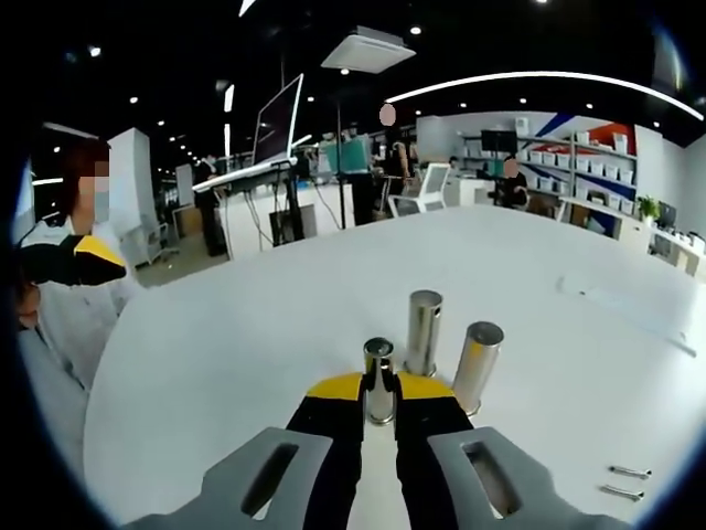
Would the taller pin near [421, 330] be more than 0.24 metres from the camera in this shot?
No.
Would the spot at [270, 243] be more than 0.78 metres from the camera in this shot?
Yes.
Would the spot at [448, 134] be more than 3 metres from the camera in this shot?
Yes.
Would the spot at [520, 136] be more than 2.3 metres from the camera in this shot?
Yes.
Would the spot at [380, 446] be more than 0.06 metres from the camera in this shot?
Yes.
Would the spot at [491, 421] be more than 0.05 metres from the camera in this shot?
Yes.
